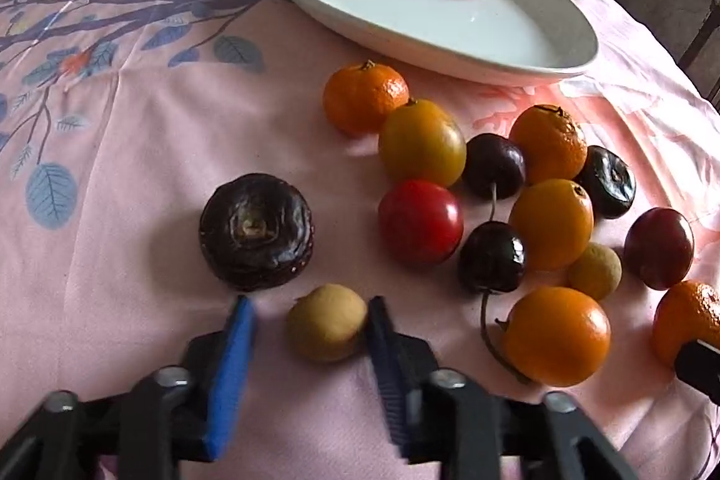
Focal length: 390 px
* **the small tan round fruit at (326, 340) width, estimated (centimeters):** 2
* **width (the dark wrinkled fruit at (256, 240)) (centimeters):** 4
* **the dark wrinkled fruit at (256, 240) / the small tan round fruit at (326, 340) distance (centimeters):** 4
